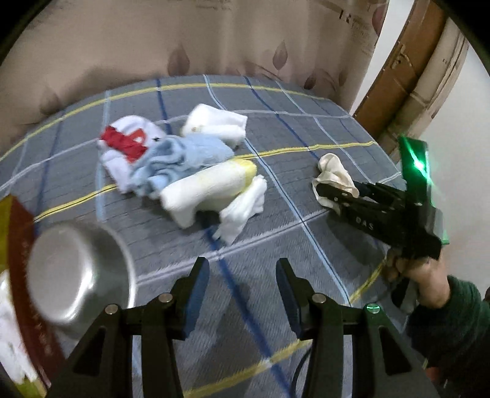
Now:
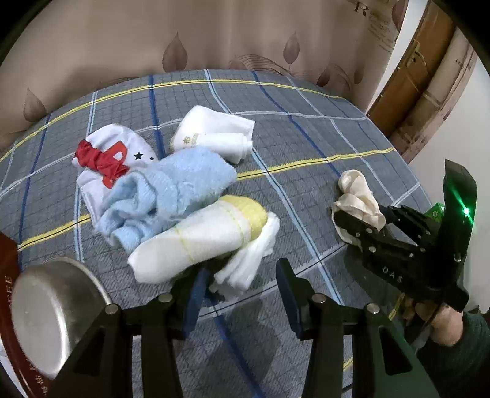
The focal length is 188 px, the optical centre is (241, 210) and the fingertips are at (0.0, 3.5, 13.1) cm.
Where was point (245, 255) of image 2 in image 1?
[242, 197]
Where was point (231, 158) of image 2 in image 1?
[229, 143]
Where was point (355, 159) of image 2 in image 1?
[335, 149]
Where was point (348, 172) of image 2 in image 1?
[325, 155]
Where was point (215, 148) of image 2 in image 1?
[216, 135]
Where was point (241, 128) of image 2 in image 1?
[236, 121]
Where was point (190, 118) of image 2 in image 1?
[195, 112]
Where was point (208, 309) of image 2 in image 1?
[211, 253]
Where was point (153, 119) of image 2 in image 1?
[162, 115]
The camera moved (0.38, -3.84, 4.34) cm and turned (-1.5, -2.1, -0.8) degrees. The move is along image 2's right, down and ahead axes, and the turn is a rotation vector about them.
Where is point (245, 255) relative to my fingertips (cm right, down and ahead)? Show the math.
Match in image 1: (242, 197)
Lens distortion: small
Without the rotation = (242, 197) rotated by (1.5, 2.1, 0.8) degrees = (249, 192)
Disparity in y = 192 - 255 = -63 px
Pixels from centre = 192 - 210 = -18 px
Depth = (focal length * move down - pixels from centre * move ahead) / disparity = (188 * (-3.84) - (-18) * 4.34) / (-63) = (-721.92 - (-78.12)) / (-63) = -643.8 / (-63) = 10.2 cm
Right of the camera = (x - centre x) * depth / focal length = (245 - 241) * 10.2 / 188 = 0.2 cm
Down from the camera = (y - centre y) * depth / focal length = (255 - 210) * 10.2 / 188 = 2.4 cm
Offset = (right, down, depth) - fingertips = (0.2, 2.4, 10.2) - (0.0, 3.5, 13.1) = (0.2, -1.1, -2.9) cm
Between the fingers? maybe
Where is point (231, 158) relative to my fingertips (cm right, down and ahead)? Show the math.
Match in image 1: (229, 143)
Lens distortion: too large to triangulate
Depth ≈ 18.5 cm
Right of the camera ≈ -1.0 cm
Down from the camera ≈ -5.3 cm
Offset = (right, down, depth) - fingertips = (-1.0, -5.3, 18.5) - (0.0, 3.5, 13.1) = (-1.0, -8.8, 5.4) cm
Between the fingers? no
